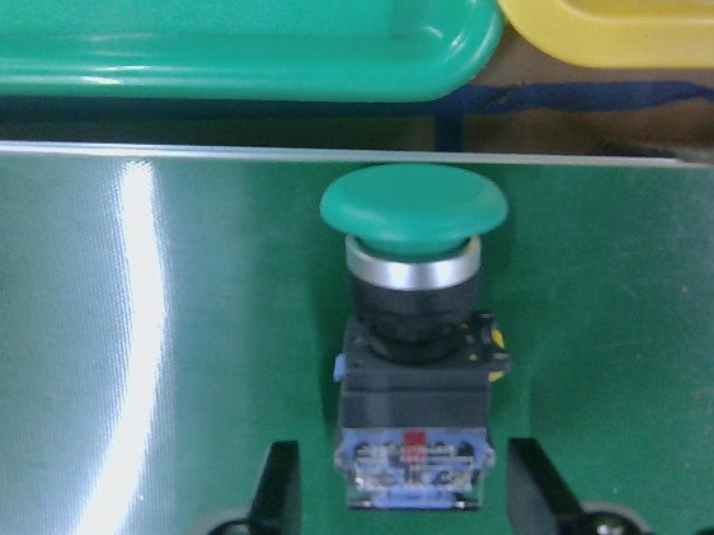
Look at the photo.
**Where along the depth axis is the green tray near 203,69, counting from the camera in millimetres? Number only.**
181

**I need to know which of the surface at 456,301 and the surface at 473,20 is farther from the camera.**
surface at 473,20

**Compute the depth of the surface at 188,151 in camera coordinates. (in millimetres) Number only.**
144

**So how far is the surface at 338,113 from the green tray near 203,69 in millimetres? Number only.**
49

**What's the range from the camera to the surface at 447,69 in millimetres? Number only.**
179

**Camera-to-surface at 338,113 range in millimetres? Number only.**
207

